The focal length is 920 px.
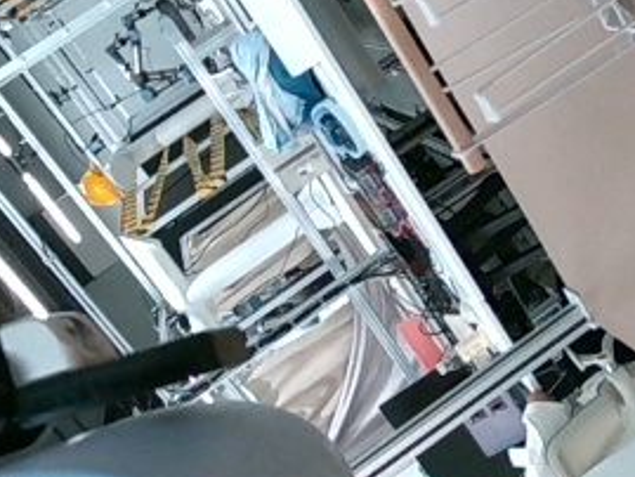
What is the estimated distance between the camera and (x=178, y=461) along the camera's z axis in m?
0.138

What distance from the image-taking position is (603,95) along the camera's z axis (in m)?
0.849

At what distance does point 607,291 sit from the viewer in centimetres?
126.6

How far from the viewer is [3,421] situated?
225 millimetres

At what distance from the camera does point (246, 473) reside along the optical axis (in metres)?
0.142

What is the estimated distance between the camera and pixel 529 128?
3.718 feet

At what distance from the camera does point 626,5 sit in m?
0.685
